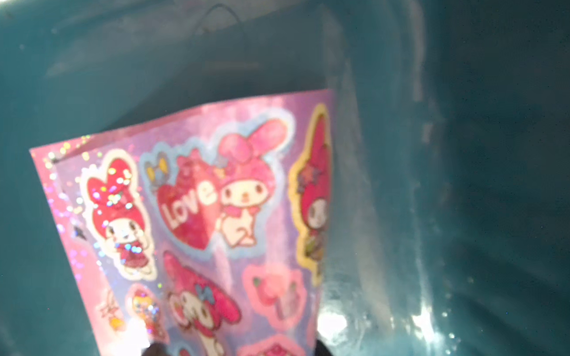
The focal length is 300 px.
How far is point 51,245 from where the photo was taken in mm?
72

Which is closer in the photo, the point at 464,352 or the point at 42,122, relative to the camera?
the point at 42,122

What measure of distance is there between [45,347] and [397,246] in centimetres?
10.9

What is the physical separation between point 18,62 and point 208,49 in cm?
4.5

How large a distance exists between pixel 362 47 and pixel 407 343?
81 millimetres

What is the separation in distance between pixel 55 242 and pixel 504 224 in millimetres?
111

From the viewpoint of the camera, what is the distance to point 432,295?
93 millimetres

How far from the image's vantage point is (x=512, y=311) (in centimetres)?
7.9

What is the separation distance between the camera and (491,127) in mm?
71

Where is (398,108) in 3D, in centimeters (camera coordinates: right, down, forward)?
(2.7, -1.6, 7.9)

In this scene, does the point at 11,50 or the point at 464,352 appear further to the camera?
the point at 464,352

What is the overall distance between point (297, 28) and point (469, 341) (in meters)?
0.09

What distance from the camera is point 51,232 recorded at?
72 mm

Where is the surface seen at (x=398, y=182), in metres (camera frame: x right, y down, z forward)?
(0.028, 0.001, 0.084)

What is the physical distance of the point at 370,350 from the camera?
9.6 centimetres

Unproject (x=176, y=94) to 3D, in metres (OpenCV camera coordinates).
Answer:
(-0.027, -0.019, 0.069)

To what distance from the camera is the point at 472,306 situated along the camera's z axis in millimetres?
88

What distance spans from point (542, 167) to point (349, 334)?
61 mm

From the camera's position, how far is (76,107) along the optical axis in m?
0.07

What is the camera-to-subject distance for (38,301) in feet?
0.25
